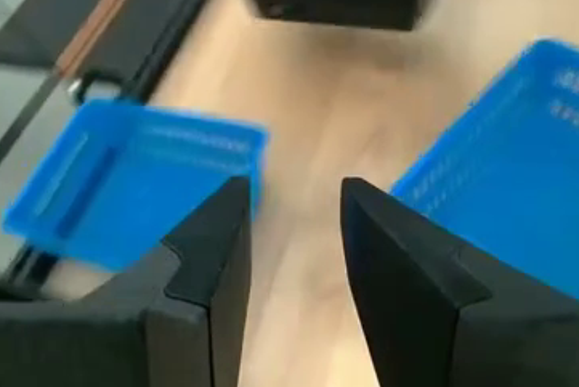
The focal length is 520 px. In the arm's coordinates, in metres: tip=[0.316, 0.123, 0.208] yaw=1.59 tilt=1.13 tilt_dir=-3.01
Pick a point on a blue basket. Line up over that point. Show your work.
Blue basket: pixel (571, 171)
Spot straight below the gripper: below the image
Error right in the image ~ 0.145 m
Error up in the image ~ 0.134 m
Image right, in the arm's axes = (cos(yaw), sin(yaw)) = (cos(1.59), sin(1.59)) = (-0.019, 1.000)
Image up, in the arm's axes = (-sin(yaw), cos(yaw)) = (-1.000, -0.019)
Move = error right * image right + error up * image up = 0.145 * (-0.019, 1.000) + 0.134 * (-1.000, -0.019) = (-0.137, 0.142) m
New position = tip + move = (0.316, 0.123) + (-0.137, 0.142) = (0.179, 0.265) m
Distance to move = sqrt((-0.137)**2 + 0.142**2) = 0.197 m
Lined up to begin with (within 0.02 m)? 0.197 >= 0.02, so no
